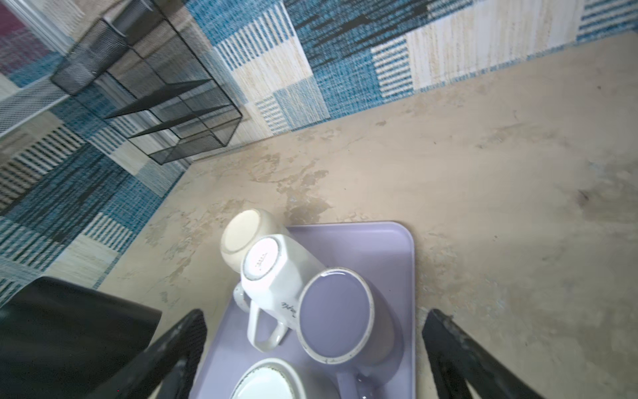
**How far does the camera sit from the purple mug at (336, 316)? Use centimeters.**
19.1 cm.

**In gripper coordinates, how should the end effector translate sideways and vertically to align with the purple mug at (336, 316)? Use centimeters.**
Right by 2.0 cm; down by 8.4 cm.

